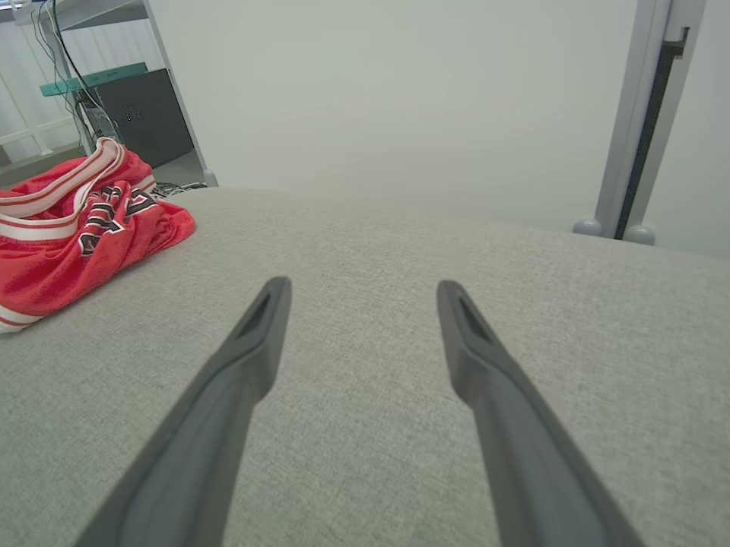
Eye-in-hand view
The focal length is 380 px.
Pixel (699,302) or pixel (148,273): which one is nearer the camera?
Pixel (699,302)

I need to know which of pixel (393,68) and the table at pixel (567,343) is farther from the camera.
Pixel (393,68)

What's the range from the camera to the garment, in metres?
0.328 m

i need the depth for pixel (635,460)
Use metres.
0.156 m

